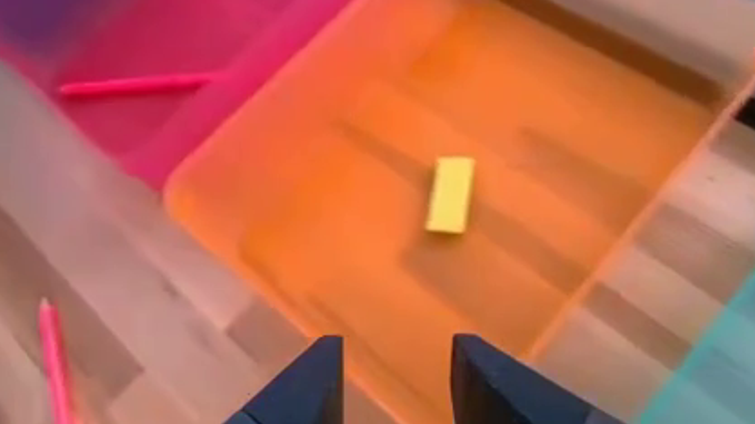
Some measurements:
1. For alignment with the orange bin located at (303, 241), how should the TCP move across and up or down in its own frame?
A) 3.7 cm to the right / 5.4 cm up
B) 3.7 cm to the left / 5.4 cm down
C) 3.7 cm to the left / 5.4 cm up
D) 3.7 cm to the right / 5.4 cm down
B
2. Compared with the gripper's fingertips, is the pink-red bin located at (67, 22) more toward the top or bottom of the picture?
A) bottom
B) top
B
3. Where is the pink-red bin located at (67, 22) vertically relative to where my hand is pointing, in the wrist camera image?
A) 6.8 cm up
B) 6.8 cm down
A
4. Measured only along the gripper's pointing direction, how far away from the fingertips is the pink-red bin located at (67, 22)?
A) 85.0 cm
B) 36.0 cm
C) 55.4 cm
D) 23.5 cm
B
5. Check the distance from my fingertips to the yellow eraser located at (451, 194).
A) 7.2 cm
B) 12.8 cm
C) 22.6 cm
C
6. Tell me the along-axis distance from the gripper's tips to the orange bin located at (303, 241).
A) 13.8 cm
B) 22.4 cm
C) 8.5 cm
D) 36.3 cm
B
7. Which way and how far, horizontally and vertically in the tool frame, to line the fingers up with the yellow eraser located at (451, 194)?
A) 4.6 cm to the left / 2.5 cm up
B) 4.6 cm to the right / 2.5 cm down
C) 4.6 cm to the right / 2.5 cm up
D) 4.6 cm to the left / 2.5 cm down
B
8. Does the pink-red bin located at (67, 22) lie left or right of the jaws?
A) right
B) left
B
